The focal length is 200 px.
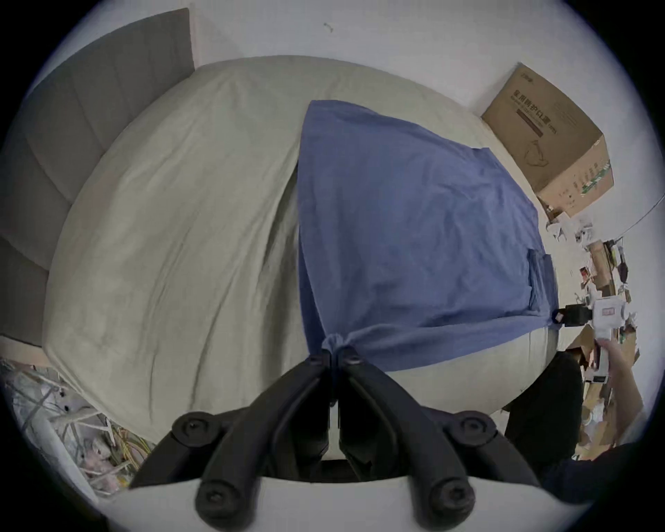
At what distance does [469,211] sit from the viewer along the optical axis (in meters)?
0.283

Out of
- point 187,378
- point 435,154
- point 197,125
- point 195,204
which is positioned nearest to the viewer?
point 187,378

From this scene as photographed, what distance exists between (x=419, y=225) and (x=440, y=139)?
1.041 ft

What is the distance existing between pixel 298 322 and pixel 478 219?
33.9 centimetres

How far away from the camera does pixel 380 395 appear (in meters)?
0.061

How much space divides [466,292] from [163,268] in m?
0.374

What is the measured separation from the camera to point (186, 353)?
143mm

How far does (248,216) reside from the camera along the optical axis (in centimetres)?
20.1

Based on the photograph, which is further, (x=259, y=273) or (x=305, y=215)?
(x=305, y=215)

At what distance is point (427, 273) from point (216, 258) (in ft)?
0.796

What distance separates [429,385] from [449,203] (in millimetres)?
270

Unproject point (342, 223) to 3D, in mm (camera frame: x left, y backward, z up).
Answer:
(-11, -219, 49)

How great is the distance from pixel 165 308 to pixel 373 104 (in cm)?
55.1

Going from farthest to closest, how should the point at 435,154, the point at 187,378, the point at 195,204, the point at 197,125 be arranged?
the point at 435,154
the point at 197,125
the point at 195,204
the point at 187,378

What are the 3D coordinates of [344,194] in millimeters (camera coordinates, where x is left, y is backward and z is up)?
(-15, -234, 90)

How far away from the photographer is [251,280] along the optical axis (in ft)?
0.588

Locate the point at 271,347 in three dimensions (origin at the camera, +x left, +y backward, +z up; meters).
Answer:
(0.056, -0.163, -0.073)

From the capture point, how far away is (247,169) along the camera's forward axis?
0.225 metres

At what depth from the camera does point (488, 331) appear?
0.216 meters

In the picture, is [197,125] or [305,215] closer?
[305,215]

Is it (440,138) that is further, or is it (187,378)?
(440,138)

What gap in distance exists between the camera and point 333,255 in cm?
20.7

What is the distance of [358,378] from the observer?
0.236 feet
